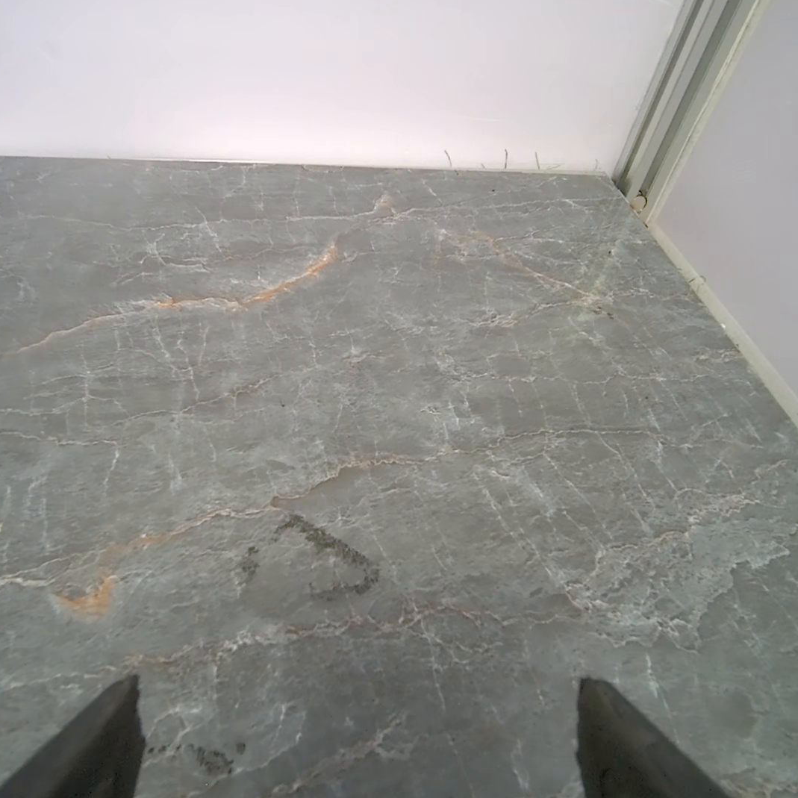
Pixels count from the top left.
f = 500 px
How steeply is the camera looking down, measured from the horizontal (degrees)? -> 47
